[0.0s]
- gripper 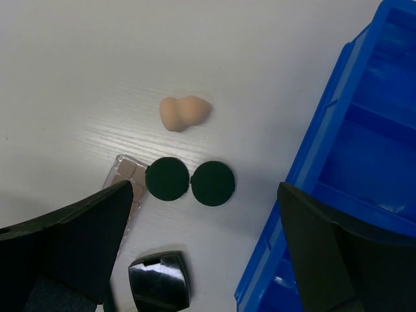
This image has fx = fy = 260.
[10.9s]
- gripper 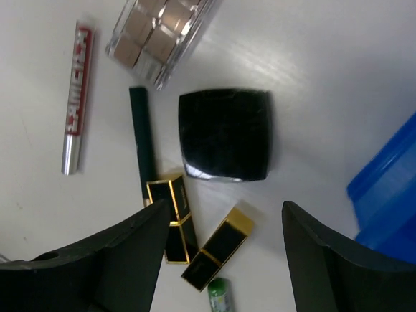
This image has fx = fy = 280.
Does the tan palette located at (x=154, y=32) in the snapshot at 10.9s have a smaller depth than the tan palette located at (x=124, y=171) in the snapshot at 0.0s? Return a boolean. true
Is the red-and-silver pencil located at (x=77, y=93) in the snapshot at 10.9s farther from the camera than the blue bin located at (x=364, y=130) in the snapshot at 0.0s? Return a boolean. false
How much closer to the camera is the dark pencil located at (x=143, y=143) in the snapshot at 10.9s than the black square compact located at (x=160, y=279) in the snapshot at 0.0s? 6.7 cm
